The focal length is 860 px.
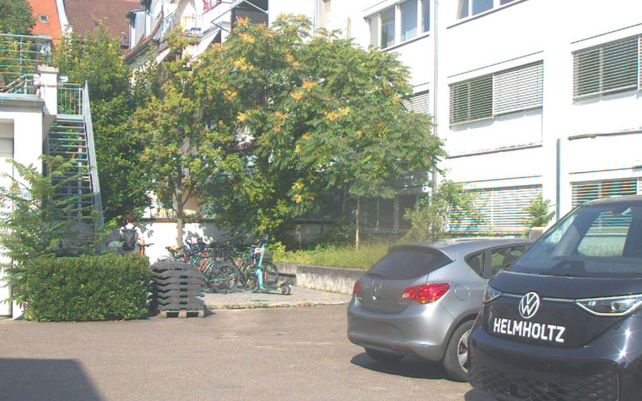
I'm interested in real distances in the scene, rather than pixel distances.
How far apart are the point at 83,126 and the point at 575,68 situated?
45.0 feet

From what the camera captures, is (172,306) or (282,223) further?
(282,223)

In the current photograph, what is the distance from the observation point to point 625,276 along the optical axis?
21.7 ft

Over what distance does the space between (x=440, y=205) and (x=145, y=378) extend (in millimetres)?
15359

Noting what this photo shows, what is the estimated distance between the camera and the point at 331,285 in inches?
832

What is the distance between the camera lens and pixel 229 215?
26.7 m

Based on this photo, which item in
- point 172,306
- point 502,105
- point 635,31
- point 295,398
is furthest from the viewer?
point 502,105

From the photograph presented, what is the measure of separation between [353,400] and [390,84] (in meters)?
18.5

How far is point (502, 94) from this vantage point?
24167 millimetres

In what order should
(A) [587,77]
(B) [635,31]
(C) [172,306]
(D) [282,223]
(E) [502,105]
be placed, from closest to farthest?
(C) [172,306]
(B) [635,31]
(A) [587,77]
(E) [502,105]
(D) [282,223]

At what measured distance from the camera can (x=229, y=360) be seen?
10378mm

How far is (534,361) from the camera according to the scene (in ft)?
22.1

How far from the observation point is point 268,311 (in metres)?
17.3

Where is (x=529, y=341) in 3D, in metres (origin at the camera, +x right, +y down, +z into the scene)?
(1.65, 1.07, 6.85)

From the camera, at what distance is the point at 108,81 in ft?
91.3

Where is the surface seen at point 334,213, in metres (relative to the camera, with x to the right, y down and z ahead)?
(0.41, 0.39, 26.62)

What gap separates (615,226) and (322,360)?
445 cm

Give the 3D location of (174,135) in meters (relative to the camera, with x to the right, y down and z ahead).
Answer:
(-4.00, -1.70, 23.50)

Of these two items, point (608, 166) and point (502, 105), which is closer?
point (608, 166)

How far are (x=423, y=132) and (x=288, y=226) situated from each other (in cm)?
504

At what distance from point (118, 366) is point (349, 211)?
55.6 ft

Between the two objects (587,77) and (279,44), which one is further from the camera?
(279,44)

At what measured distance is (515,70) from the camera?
23.7 meters
